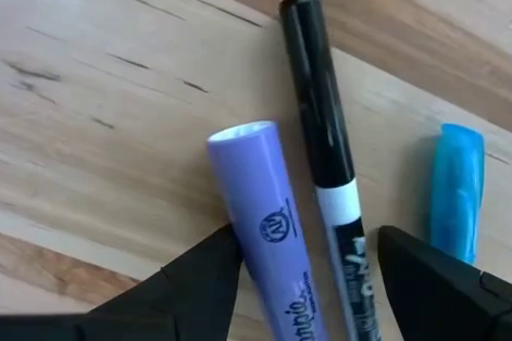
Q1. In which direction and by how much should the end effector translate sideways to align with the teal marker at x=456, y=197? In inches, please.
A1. Something like 1.4 inches right.

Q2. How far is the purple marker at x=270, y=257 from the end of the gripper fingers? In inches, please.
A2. Roughly 0.9 inches.

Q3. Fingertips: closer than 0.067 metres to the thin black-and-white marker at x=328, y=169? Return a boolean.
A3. true

